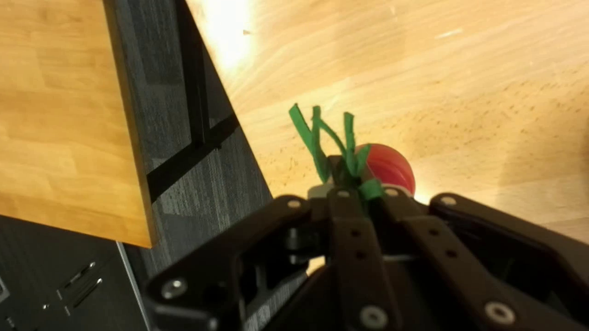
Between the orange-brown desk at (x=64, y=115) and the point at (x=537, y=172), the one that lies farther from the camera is the orange-brown desk at (x=64, y=115).
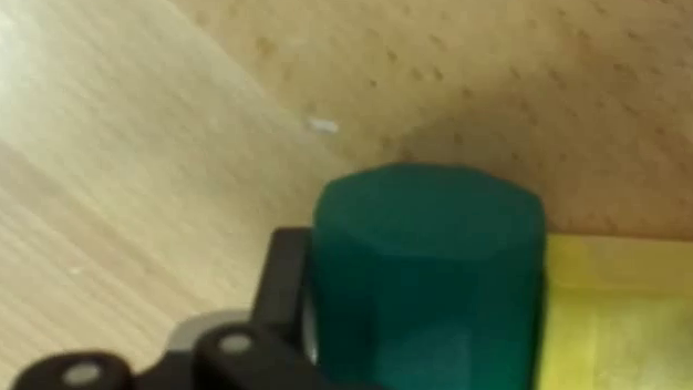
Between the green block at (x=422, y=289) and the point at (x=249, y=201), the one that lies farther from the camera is the point at (x=249, y=201).
